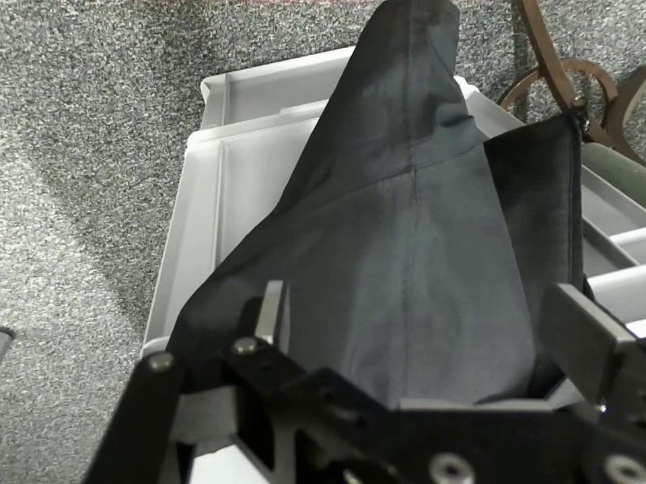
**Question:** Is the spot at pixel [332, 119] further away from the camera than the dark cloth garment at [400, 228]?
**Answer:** yep

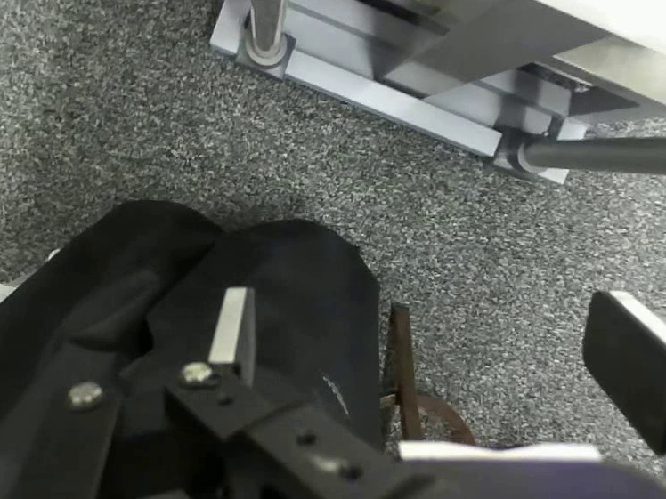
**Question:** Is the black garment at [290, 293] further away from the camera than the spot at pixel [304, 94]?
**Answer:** nope

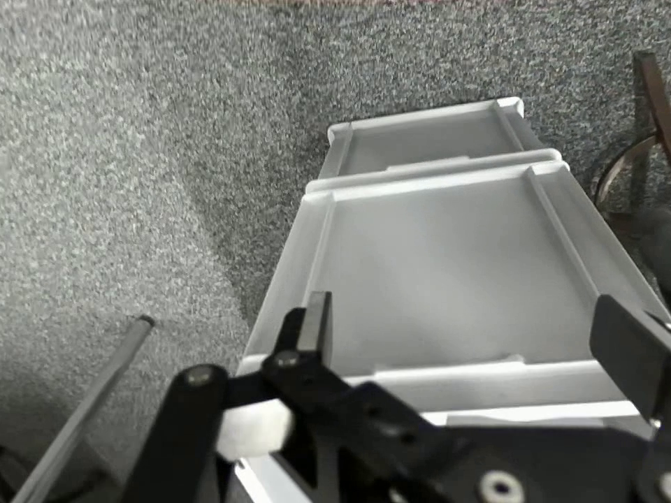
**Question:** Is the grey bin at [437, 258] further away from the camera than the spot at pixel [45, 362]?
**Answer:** nope

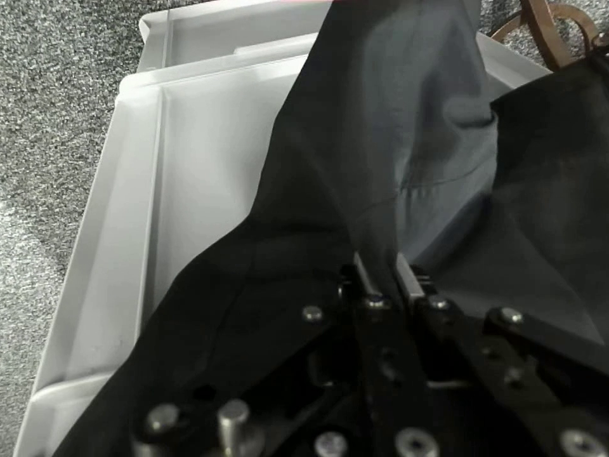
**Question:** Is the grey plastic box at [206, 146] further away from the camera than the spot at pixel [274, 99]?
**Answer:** nope

